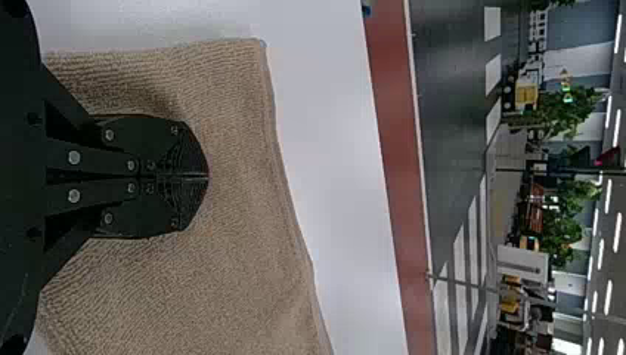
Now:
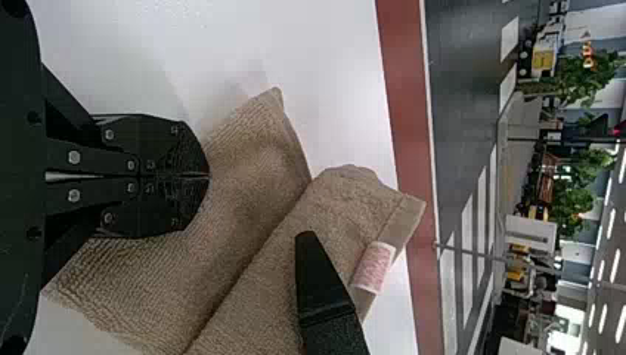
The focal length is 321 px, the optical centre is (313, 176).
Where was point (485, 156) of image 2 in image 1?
[474, 185]
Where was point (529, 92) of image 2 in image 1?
[514, 124]
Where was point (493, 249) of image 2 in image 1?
[486, 280]
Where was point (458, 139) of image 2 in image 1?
[448, 169]
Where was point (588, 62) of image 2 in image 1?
[567, 97]
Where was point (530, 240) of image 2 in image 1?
[523, 271]
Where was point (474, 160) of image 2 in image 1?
[464, 190]
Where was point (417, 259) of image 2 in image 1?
[410, 289]
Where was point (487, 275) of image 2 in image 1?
[482, 307]
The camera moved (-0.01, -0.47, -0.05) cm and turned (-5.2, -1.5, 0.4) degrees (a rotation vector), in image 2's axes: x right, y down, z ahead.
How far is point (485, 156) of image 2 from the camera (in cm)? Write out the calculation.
In image 1: (474, 185)
Lens distortion: small
Corrected for the turn = (474, 185) rotated by (5.2, 1.5, -0.4) degrees = (485, 155)
Parallax in y = 155 - 156 = -1 px, too small to triangulate
Depth ≈ 518.4 cm
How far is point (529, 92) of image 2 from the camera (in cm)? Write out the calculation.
In image 1: (514, 124)
Lens distortion: small
Corrected for the turn = (514, 124) rotated by (5.2, 1.5, -0.4) degrees = (530, 91)
Parallax in x = 530 - 529 = 1 px, too small to triangulate
Depth ≈ 729.4 cm
